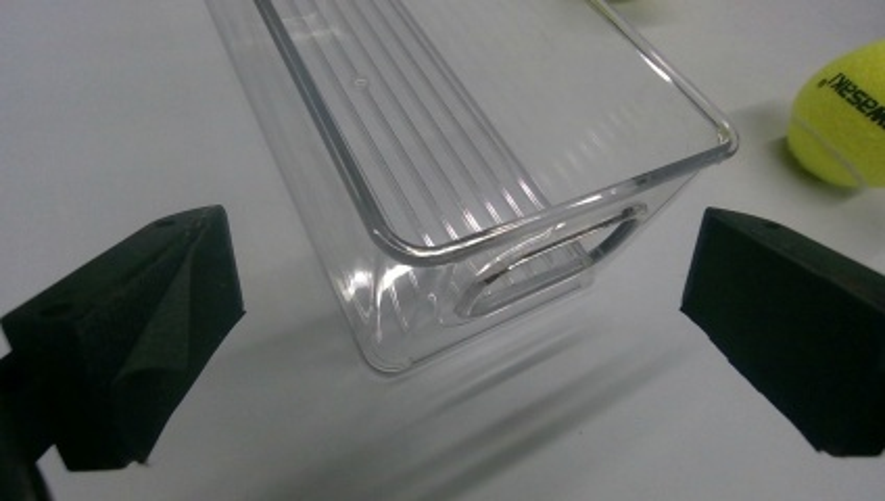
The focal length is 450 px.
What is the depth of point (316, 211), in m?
0.160
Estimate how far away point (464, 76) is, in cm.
21.7
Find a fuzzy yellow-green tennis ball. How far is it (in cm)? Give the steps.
Position in the image: (838, 122)
Edge pixels: (835, 61), (835, 184)
Apparent size = 184 − 61 = 123 px
Physical size ≈ 5.6 cm
Distance from the camera = focal length × physical size / apparent size = 450 × 5.6 / 123 = 20.5 cm
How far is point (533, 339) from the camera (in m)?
0.152
